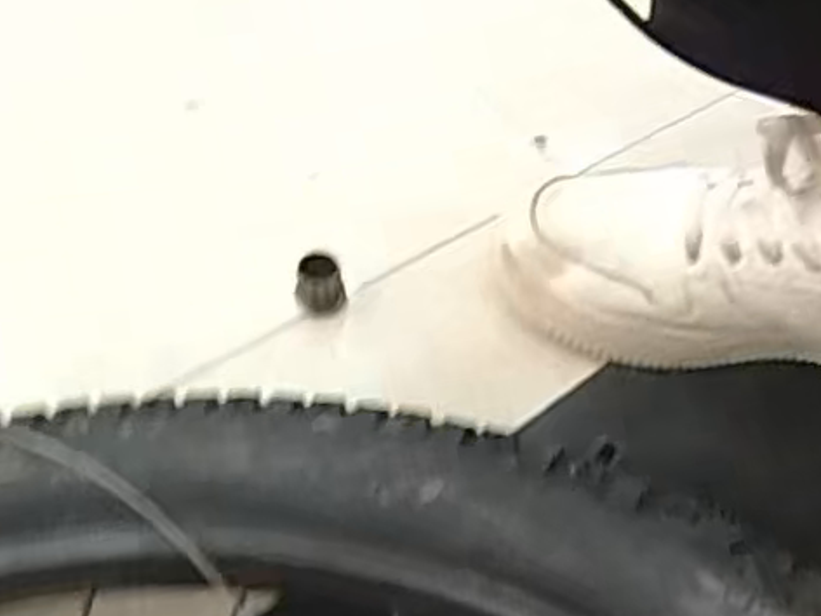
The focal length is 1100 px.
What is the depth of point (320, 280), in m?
0.543
